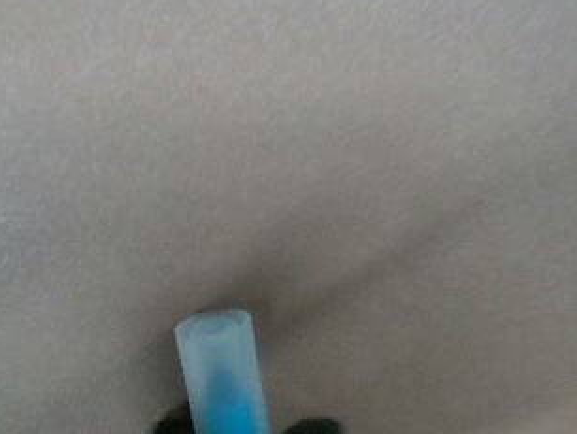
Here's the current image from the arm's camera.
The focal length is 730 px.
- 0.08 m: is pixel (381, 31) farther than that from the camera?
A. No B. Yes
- B
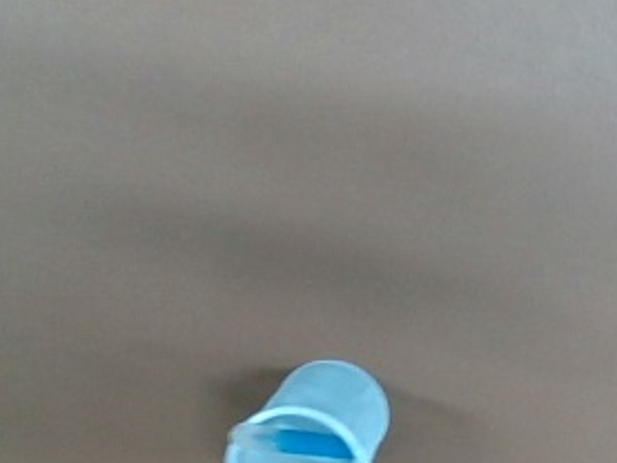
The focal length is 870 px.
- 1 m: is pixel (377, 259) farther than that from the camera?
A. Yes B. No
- B
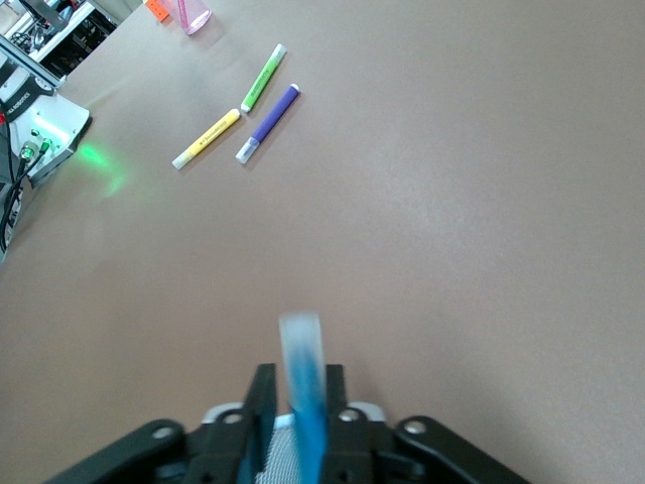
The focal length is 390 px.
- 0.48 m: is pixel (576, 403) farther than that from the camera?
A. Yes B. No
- B
